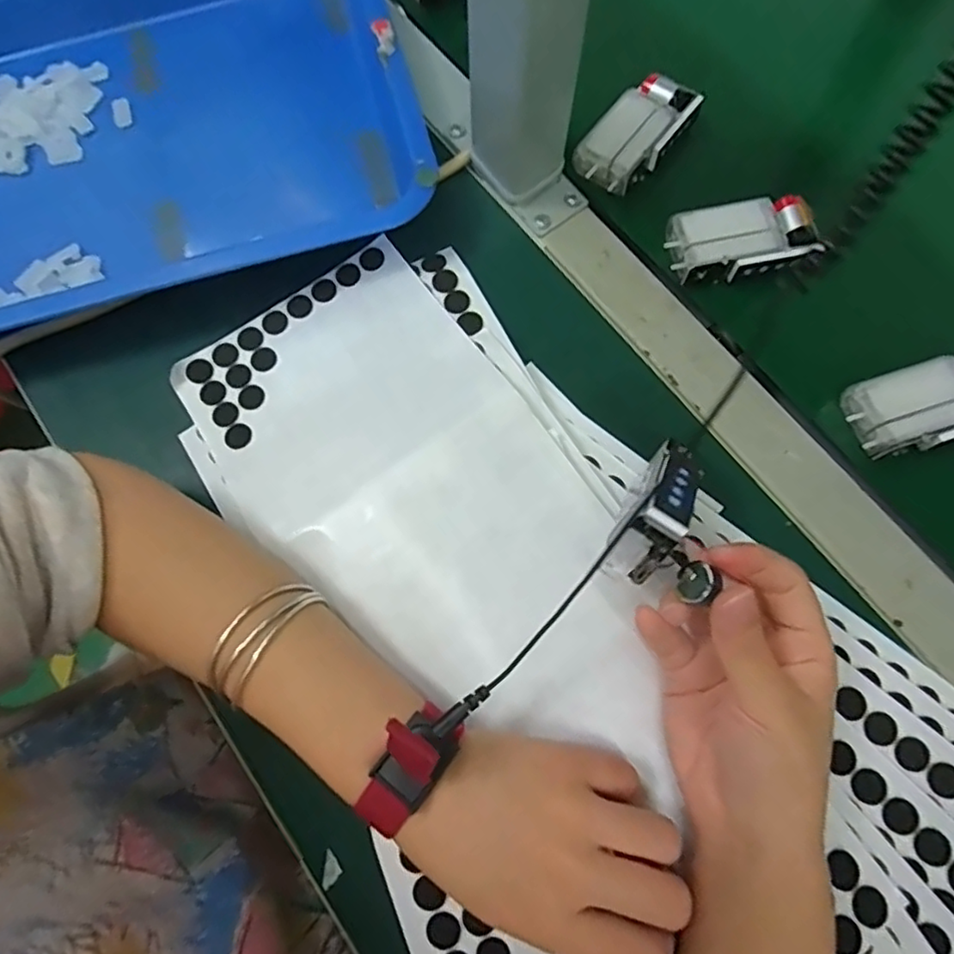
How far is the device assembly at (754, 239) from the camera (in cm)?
35.0
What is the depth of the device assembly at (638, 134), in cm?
37.5
